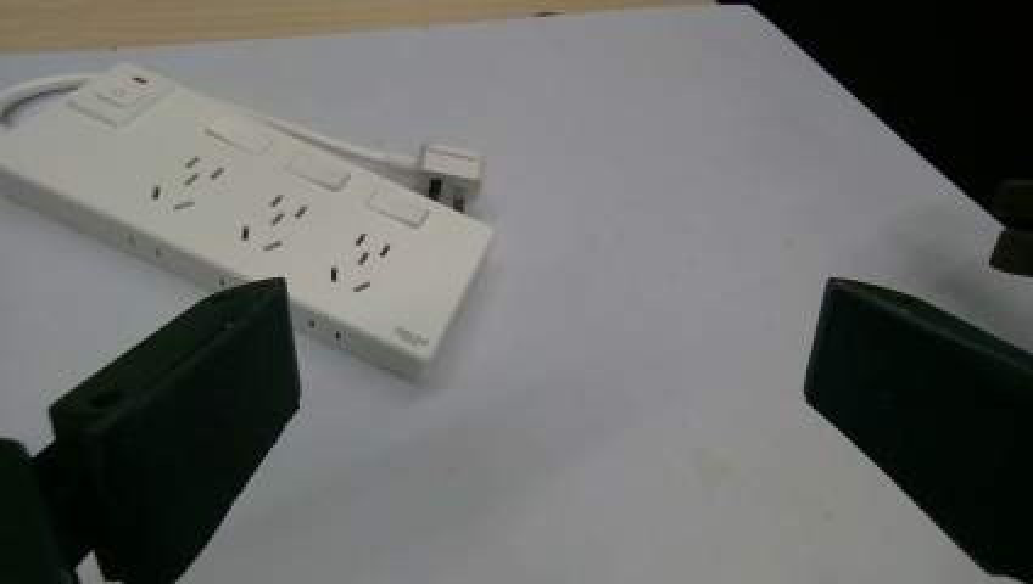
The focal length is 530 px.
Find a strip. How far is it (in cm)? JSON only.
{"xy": [247, 220], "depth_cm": 24.0}
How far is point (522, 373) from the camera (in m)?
0.261
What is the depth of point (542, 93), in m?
0.387
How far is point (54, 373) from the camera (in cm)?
20.7
